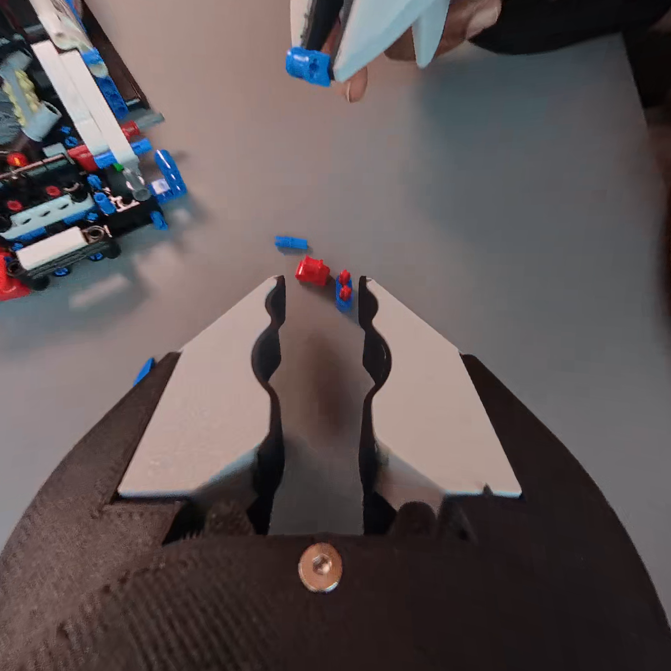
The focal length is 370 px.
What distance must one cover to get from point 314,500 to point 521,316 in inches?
5.00

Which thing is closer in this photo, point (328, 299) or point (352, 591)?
point (352, 591)

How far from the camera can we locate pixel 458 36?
17.7 cm

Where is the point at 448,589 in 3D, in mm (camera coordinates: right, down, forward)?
(15, 33, 51)

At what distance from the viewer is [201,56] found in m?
0.215

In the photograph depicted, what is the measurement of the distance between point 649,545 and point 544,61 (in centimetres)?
27.7

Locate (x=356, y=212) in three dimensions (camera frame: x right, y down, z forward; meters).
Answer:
(0.011, -0.066, 0.190)

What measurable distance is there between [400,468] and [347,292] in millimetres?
103

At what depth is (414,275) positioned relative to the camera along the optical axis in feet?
0.596

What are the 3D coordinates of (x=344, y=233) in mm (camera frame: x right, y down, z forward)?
(4, -53, 186)

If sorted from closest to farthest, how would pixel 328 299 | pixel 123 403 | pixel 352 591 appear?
pixel 352 591
pixel 123 403
pixel 328 299

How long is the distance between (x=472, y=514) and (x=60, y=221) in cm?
19.1

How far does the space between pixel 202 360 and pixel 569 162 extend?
0.233 meters

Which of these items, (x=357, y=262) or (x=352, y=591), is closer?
(x=352, y=591)

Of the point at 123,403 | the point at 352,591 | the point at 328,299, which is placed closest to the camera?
the point at 352,591

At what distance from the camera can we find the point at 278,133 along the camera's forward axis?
202mm

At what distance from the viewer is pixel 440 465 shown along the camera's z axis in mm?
70

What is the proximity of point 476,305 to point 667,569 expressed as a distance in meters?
0.124

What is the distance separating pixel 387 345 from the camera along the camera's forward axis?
9.8 cm

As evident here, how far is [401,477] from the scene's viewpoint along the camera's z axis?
0.070 meters

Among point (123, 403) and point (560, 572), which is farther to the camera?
point (123, 403)

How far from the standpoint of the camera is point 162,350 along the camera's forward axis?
6.30 inches

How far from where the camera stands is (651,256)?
19.6 centimetres
